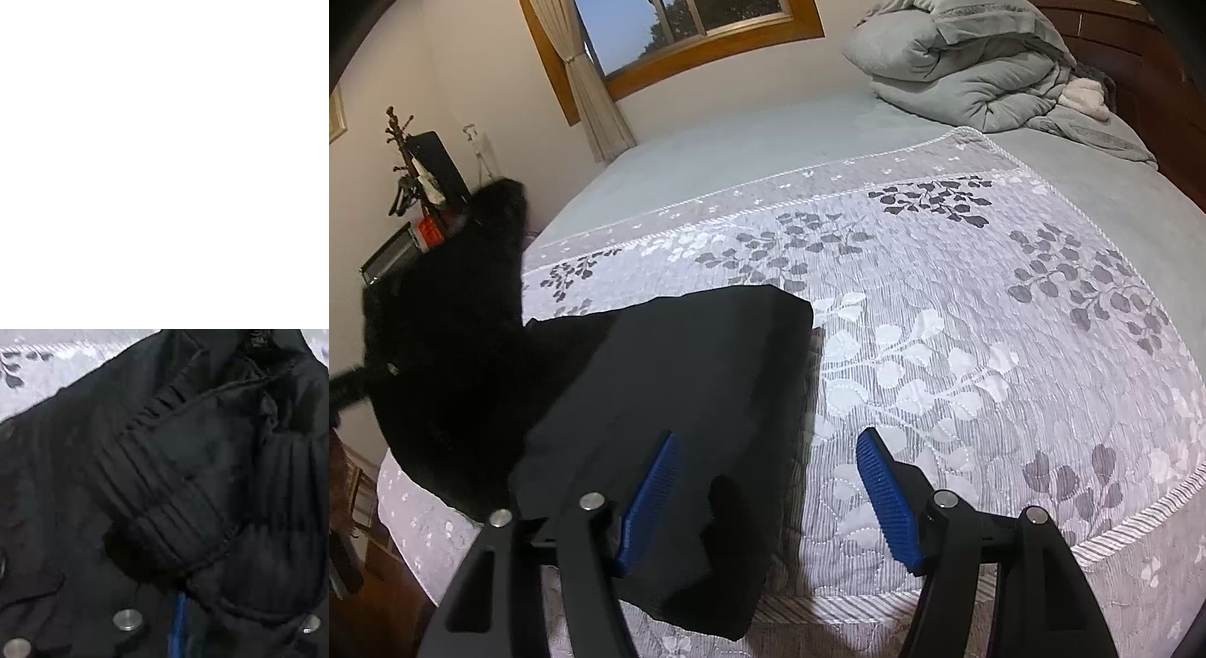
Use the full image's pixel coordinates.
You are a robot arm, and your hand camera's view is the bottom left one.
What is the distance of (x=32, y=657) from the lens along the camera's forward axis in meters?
0.070

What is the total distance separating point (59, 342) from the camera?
1.585ft

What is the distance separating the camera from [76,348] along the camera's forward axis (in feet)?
1.547

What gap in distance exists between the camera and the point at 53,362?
1.460ft

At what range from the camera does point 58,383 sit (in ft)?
1.370

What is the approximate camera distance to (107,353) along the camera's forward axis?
0.468 m
